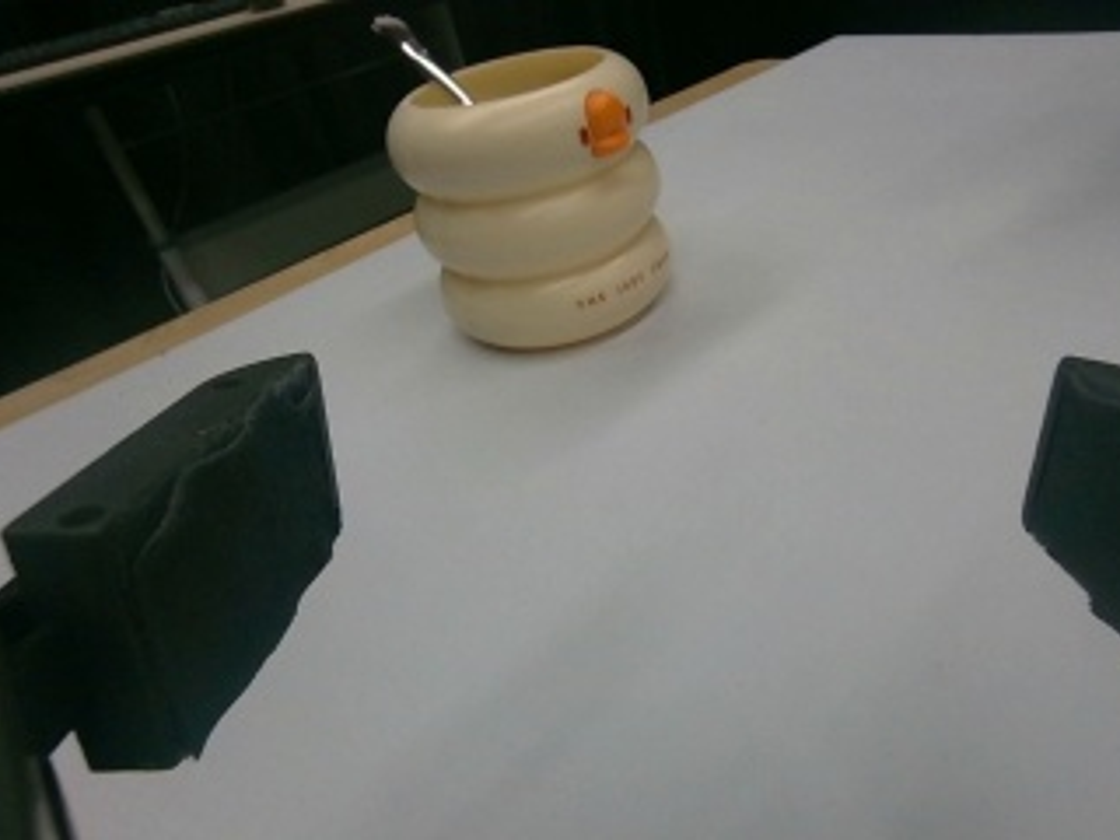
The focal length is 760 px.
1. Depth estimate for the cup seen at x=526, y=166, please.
About 26.3 cm from the camera.
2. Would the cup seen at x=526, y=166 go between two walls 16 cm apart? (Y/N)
Y
